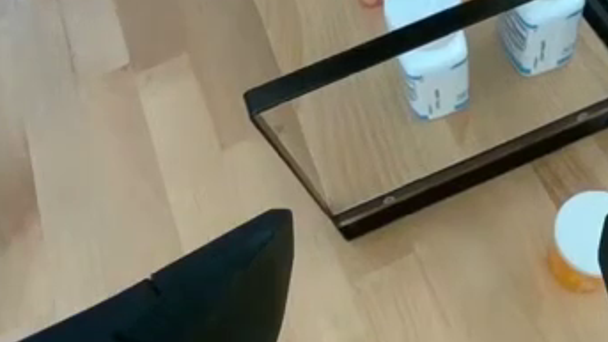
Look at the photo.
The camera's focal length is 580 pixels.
From where the picture was taken, the spot at [422, 23] is about 217 mm away.
From where the picture was taken, the spot at [381, 89] is about 368 mm away.
From where the picture was taken, the spot at [130, 211] is about 437 mm away.
From where the picture was taken, the spot at [77, 137] is about 478 mm away.
From where the picture was taken, the spot at [93, 20] is about 524 mm away.
